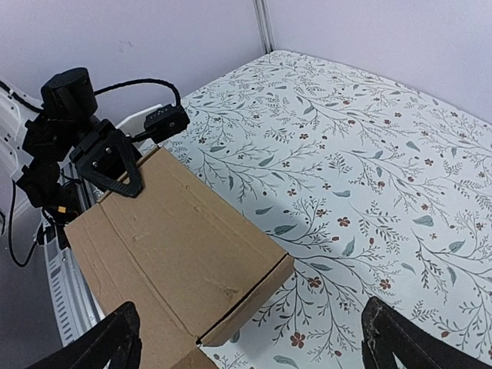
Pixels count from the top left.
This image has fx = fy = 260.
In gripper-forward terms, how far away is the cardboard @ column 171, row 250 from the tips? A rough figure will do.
10 cm.
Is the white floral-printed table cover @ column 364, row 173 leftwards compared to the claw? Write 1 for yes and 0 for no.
0
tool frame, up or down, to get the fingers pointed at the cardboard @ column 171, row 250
Down.
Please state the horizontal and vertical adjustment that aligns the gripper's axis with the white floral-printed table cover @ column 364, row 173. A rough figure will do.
Right: 19 cm, down: 6 cm.
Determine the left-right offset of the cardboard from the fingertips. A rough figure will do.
Left: 6 cm.
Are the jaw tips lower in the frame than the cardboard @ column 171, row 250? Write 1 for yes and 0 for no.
1.
